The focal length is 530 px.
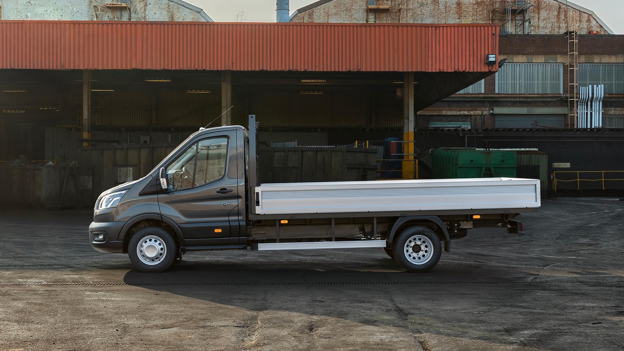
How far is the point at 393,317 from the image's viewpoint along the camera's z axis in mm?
5898

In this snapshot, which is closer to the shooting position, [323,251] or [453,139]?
[323,251]

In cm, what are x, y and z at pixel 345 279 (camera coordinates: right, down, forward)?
(52, 159, 812)

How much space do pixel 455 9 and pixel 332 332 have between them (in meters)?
44.0

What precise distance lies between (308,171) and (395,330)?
14.9 meters

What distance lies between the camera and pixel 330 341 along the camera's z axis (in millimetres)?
5027

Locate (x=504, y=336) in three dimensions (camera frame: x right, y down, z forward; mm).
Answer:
(1893, 1576, 5227)

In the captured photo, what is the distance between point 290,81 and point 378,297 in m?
23.1

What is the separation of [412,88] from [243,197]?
16.3m

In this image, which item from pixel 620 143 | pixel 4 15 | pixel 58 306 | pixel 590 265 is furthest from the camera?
pixel 4 15

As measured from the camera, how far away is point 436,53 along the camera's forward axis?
21469 mm

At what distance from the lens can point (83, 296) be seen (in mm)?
6898

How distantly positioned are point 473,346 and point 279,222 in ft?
13.5

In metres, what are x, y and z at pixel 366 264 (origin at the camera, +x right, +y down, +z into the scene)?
(0.97, 1.59, 9.47)

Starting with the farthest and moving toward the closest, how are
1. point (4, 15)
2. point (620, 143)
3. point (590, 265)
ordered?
point (4, 15) → point (620, 143) → point (590, 265)

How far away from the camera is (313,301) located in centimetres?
668

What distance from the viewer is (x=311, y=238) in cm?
852

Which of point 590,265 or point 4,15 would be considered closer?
point 590,265

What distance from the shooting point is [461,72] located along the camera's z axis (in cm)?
2306

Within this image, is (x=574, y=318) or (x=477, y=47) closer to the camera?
(x=574, y=318)

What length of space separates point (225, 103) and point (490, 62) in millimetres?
11307

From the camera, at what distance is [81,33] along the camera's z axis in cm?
2147

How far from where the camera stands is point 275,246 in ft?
27.0
